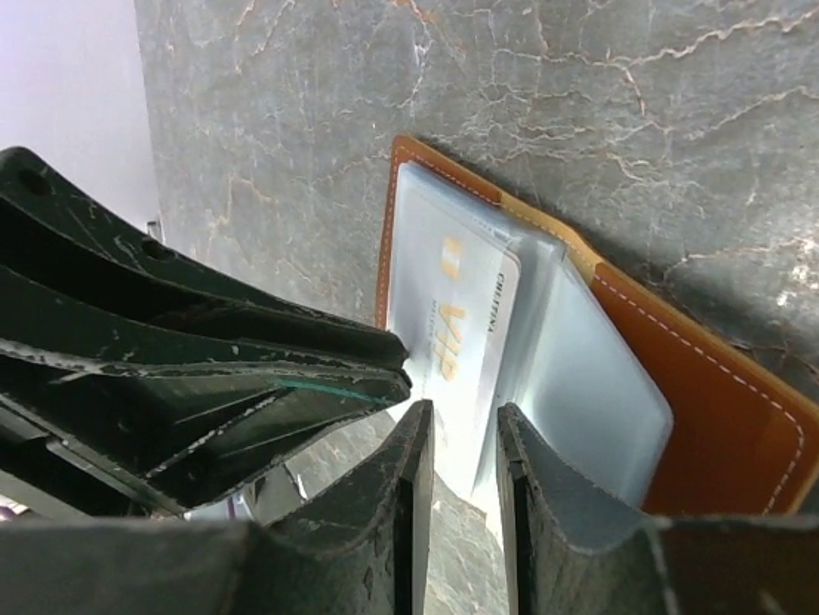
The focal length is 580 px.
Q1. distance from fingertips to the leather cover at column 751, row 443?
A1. 2.7in

